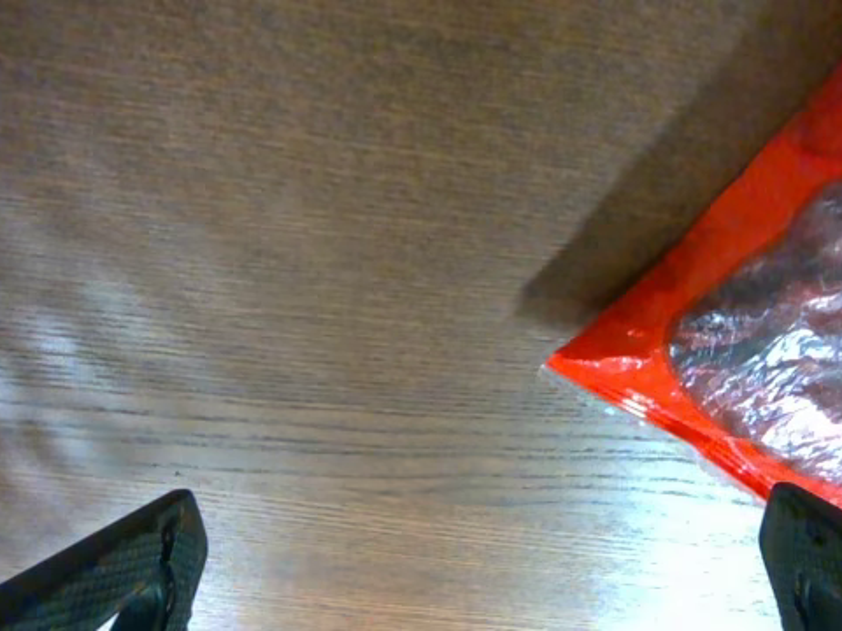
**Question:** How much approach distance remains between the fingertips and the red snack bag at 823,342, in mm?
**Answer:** 53 millimetres

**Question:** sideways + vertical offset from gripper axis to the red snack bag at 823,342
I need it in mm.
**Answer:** right by 84 millimetres, up by 5 millimetres

